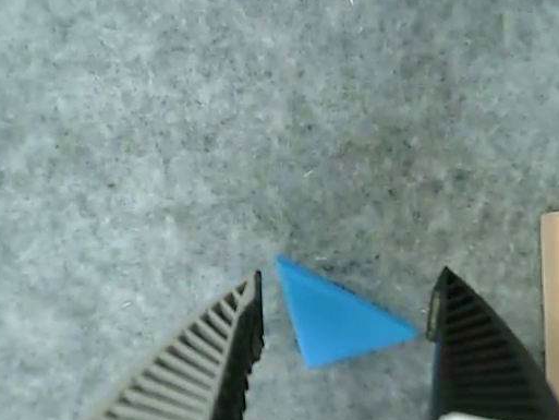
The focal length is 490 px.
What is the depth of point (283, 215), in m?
0.14
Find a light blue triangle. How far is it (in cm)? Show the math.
Location: (338, 326)
Edge pixels: (310, 366), (349, 292)
Size in the image = sqrt((349 - 310)**2 + (366 - 292)**2) = 84 px
Actual size ~ 2.3 cm
Distance from the camera = focal length * actual size / size in the image = 490 * 2.3 / 84 = 13.4 cm
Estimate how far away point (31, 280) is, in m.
0.14
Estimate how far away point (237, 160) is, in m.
0.14
